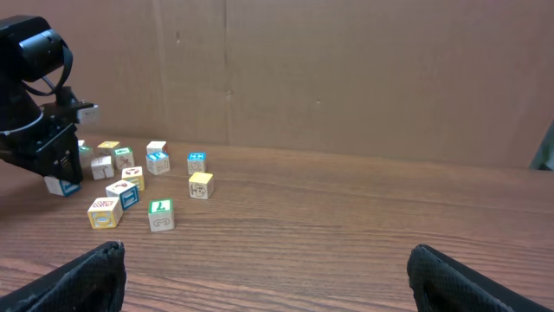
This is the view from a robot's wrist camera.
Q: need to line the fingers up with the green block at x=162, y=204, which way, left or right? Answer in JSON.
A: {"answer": "left"}
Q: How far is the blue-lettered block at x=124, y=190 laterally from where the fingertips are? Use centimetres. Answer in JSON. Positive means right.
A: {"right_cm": -22.1}
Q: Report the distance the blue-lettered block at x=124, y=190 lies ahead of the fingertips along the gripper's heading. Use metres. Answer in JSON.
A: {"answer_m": 0.276}
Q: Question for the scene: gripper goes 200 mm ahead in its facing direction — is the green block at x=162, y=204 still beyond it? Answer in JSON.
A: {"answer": true}
